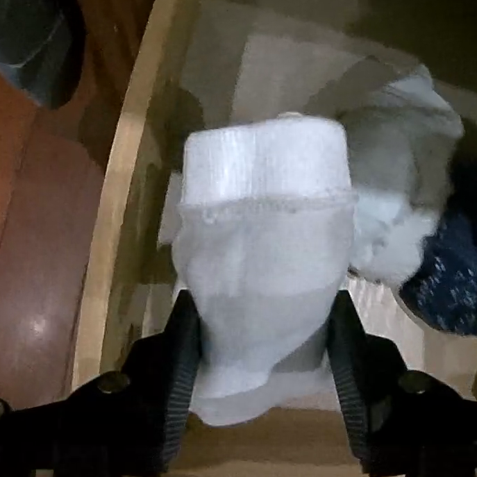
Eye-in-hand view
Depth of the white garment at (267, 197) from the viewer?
About 10.9 centimetres.
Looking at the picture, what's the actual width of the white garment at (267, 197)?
About 4.6 centimetres, judging by the image.
